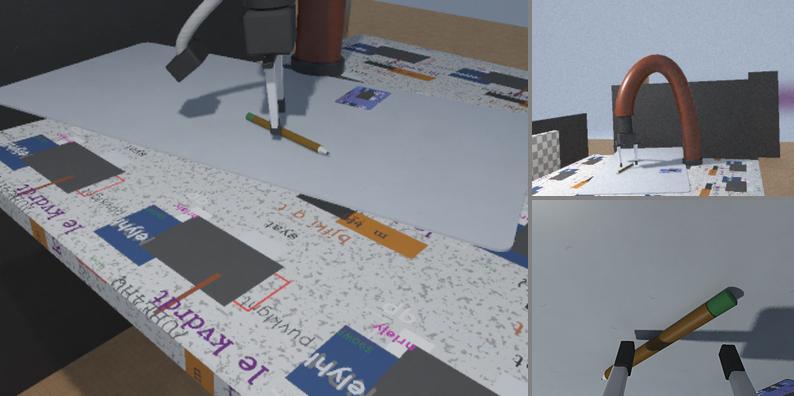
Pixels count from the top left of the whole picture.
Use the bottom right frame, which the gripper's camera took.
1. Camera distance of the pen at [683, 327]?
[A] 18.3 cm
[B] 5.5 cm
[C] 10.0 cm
C
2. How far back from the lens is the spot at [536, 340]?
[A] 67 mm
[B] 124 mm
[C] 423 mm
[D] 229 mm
B
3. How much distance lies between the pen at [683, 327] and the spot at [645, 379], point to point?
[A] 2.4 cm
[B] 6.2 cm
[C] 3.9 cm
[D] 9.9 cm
D
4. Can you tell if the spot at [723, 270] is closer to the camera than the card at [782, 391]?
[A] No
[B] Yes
B
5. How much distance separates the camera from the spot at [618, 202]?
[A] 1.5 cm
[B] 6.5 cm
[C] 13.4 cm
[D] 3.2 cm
B
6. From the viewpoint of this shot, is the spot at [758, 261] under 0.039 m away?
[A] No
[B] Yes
A
